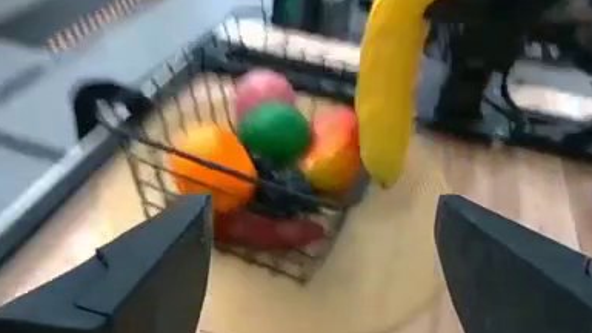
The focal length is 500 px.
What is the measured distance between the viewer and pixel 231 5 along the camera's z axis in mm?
2967

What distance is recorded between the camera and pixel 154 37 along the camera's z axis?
2.572 m

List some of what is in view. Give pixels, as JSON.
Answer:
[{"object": "yellow banana", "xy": [400, 34]}]

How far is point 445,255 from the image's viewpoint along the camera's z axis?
0.340ft

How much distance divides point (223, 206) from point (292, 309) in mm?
106

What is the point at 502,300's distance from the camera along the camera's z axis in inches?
3.26

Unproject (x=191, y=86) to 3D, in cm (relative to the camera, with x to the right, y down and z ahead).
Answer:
(-14.3, -10.9, 67.2)

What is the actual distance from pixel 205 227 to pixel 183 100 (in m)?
0.569

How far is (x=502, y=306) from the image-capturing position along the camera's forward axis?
83 mm

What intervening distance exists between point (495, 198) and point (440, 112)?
140mm

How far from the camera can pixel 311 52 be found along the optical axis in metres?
0.754

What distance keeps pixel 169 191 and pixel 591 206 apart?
0.462m

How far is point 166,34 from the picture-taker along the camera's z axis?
2.614m

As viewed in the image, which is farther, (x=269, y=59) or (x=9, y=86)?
(x=9, y=86)

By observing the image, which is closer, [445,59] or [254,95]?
[254,95]

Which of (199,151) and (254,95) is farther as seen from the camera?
(254,95)

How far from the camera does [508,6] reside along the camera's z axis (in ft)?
0.922

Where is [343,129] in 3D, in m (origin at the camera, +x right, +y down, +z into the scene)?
(0.050, -0.039, 0.524)
